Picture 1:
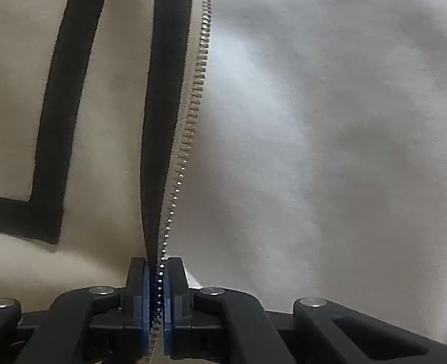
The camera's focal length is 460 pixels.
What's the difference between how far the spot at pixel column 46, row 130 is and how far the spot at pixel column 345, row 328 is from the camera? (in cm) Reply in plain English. From the camera, the spot at pixel column 46, row 130 is more distant than the spot at pixel column 345, row 328 by 8.9 cm.
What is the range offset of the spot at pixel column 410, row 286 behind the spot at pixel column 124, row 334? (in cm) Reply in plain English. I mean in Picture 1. Behind the spot at pixel column 124, row 334, at a greater camera distance, sits the spot at pixel column 410, row 286, by 7.0 cm.
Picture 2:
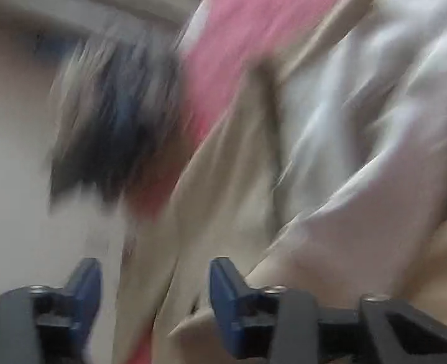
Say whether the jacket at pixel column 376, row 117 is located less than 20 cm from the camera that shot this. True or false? False.
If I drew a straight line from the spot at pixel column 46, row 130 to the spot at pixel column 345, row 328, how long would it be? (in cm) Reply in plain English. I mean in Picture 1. The vector from the spot at pixel column 46, row 130 to the spot at pixel column 345, row 328 has a length of 13.6 cm.
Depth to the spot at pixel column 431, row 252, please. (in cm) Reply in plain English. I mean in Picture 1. The spot at pixel column 431, row 252 lies at roughly 15.4 cm from the camera.
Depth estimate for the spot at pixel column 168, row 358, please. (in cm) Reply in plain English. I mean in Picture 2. Measured from the camera, the spot at pixel column 168, row 358 is 52.2 cm away.
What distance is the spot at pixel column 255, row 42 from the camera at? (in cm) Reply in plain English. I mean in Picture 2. Along the camera's viewing axis, the spot at pixel column 255, row 42 is 61.2 cm out.
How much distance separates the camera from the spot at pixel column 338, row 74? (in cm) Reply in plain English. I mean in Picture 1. Along the camera's viewing axis, the spot at pixel column 338, row 74 is 17.2 cm out.
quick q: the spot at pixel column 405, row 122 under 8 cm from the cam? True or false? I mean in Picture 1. False.
